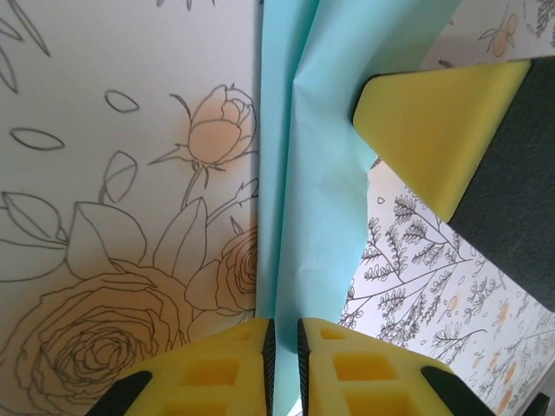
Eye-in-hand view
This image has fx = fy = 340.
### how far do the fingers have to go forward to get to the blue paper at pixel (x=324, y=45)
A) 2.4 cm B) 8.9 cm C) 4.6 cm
A

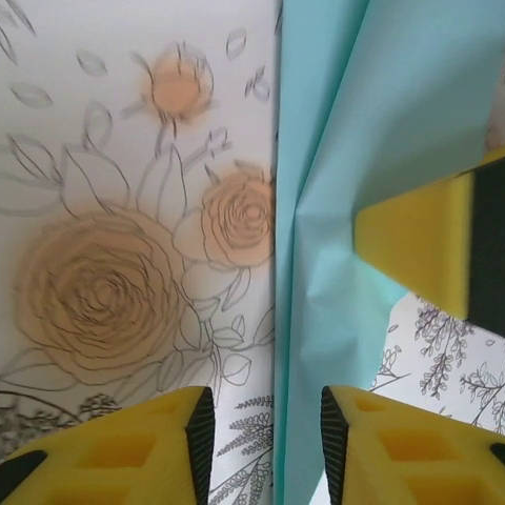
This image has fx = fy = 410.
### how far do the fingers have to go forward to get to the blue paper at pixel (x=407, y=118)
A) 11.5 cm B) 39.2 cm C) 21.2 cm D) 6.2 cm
D

